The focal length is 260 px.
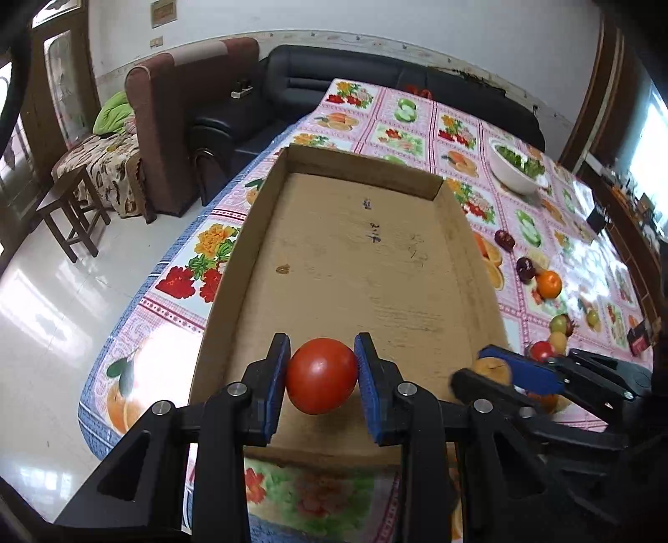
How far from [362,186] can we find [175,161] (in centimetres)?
122.7

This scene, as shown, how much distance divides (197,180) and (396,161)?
1293 mm

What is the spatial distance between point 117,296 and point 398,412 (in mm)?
1431

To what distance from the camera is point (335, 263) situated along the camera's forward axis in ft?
0.74

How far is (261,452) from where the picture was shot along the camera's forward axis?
0.13m

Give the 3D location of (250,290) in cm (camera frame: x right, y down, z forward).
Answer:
(-5.6, 1.3, 20.0)

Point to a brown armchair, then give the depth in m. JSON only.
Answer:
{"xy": [175, 125], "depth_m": 0.957}

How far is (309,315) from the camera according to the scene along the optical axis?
19.2cm

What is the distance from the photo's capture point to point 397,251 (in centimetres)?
24.3

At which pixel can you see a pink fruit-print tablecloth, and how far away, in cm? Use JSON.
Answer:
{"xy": [400, 133], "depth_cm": 43.0}

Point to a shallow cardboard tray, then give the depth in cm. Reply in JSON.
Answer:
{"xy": [459, 217], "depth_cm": 24.7}

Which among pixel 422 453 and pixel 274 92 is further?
pixel 274 92

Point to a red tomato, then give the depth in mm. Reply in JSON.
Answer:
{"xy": [321, 380], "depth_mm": 94}

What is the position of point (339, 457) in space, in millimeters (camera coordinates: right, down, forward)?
(11, 115, 132)

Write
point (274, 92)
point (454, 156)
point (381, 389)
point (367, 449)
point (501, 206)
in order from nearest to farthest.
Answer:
point (381, 389), point (367, 449), point (501, 206), point (454, 156), point (274, 92)

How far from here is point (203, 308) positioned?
7.31 inches

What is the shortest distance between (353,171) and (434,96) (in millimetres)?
1294

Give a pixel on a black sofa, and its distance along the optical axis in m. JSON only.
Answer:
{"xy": [375, 79], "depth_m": 1.129}

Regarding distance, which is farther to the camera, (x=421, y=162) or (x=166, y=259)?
(x=421, y=162)

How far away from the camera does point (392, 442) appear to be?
6.7cm

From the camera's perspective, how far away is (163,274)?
203 millimetres

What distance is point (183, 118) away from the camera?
98.2 centimetres
